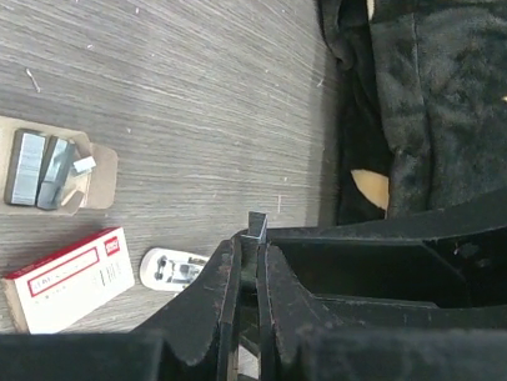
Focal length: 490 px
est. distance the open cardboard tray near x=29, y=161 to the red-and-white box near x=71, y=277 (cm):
6.4
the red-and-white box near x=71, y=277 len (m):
0.068
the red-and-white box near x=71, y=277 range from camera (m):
0.255
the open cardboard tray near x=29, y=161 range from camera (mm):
237
